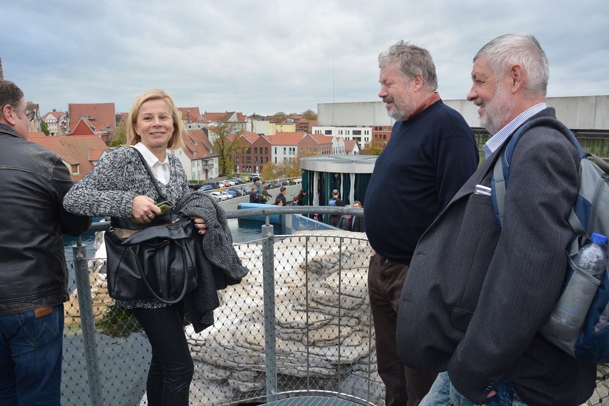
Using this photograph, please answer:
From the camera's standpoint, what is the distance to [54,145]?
41.0 m

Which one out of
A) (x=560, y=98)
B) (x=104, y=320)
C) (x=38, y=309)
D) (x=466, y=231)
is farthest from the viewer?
(x=560, y=98)

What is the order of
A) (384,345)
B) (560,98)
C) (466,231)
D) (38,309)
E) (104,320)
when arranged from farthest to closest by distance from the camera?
(560,98) > (104,320) > (384,345) > (38,309) > (466,231)

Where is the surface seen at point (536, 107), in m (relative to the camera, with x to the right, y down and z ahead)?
(0.80, -0.33, 1.61)

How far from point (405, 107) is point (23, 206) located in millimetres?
1930

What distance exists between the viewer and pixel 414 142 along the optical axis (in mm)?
2391

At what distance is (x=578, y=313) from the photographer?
4.27 feet

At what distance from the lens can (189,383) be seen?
96.1 inches

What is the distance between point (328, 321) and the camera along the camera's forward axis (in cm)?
510

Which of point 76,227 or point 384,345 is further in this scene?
point 384,345

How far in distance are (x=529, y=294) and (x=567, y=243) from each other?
0.58 ft

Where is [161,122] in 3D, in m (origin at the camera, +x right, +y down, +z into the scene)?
(-0.75, -0.42, 2.43)

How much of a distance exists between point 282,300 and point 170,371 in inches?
118

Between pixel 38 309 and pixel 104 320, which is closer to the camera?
pixel 38 309

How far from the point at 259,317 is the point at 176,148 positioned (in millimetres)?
2934

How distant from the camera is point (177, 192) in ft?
8.13

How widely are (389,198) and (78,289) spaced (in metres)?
1.88

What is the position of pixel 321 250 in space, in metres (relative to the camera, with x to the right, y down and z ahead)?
(0.25, 0.68, 6.64)

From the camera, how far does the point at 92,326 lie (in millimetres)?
2746

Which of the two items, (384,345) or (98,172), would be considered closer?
(98,172)

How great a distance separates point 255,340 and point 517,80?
13.7 ft

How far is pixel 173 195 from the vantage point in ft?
7.96

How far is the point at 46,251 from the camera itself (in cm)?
218
